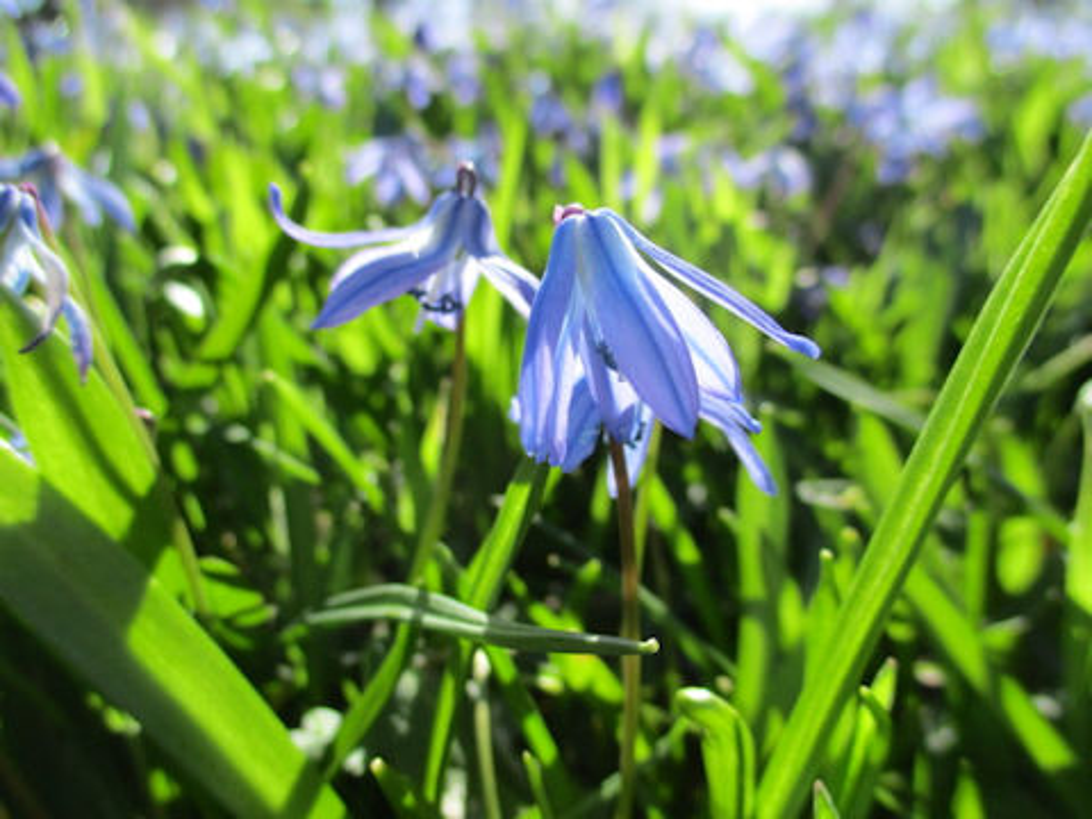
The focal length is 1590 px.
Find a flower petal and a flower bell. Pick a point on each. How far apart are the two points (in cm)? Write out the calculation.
Flower petal: at (553, 365), depth ~ 10.0 cm
Flower bell: at (629, 349), depth ~ 9.7 cm
Gap in the image plane ~ 0.5 cm
Depth gap = 10.0 - 9.7 = 0.3 cm
Total distance = sqrt(gap in the image plane**2 + depth gap**2) = sqrt(0.5**2 + 0.3**2) = 0.6 cm
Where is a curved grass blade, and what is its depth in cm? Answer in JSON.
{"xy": [465, 624], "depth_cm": 10.4}
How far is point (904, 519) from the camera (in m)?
0.101
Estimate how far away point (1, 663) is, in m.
0.128
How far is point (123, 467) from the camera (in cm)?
11.7
